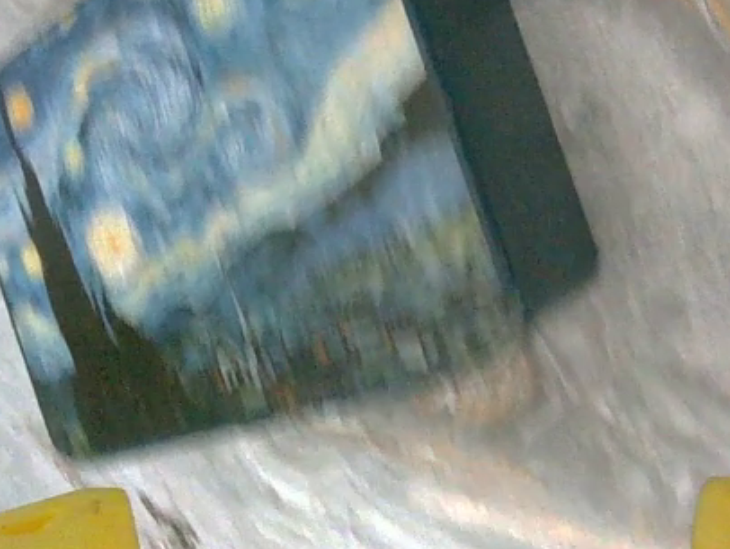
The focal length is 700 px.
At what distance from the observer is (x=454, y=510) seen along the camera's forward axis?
247 millimetres

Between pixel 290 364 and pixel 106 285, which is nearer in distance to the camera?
pixel 290 364

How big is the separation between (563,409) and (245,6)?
149 millimetres

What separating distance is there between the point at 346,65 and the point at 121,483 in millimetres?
269

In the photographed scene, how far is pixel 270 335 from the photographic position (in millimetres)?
175

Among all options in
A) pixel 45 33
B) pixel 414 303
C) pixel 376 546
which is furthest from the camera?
pixel 376 546

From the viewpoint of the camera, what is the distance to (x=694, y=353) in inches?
7.62

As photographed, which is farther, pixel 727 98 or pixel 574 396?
pixel 574 396

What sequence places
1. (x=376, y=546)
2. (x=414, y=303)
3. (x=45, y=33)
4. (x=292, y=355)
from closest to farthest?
1. (x=414, y=303)
2. (x=292, y=355)
3. (x=45, y=33)
4. (x=376, y=546)

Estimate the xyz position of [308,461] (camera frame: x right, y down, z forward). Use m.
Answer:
(-0.022, 0.073, 0.279)

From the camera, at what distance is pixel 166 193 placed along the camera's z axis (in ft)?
0.61

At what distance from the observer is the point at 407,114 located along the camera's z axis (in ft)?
0.47

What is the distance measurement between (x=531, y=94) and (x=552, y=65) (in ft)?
0.05

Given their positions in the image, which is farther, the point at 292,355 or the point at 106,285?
the point at 106,285

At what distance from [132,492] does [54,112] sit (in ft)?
0.67

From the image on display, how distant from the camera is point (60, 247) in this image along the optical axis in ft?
0.71

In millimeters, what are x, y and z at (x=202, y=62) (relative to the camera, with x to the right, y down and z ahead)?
(-40, -52, 172)

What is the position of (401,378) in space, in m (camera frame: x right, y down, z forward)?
(0.008, 0.023, 0.156)

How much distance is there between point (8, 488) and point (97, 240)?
26.2 centimetres

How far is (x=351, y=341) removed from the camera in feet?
0.53

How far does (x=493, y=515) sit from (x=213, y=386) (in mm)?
111

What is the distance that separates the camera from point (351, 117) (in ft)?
0.49

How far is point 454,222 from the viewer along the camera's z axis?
14.1cm
